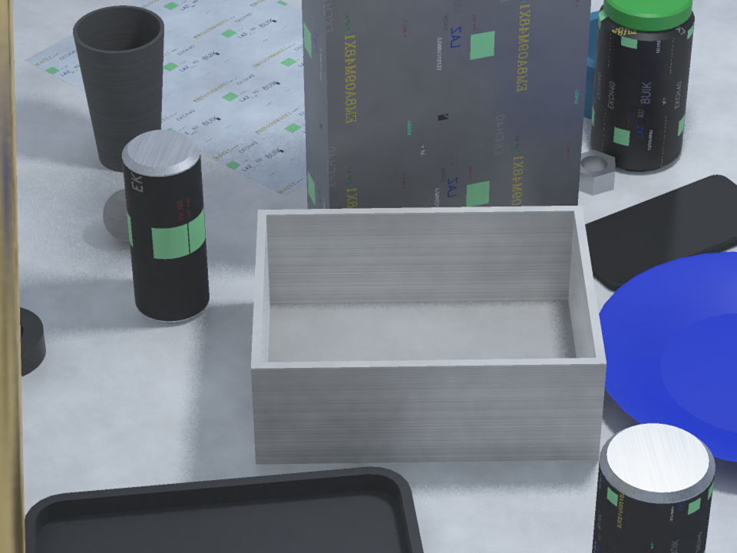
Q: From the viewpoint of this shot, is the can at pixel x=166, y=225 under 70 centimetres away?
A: nope
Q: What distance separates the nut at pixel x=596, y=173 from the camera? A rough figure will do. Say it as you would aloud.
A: one hundred sixty-five centimetres
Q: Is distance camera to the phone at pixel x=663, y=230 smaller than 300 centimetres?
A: yep
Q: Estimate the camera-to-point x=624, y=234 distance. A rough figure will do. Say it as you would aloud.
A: one hundred sixty-one centimetres
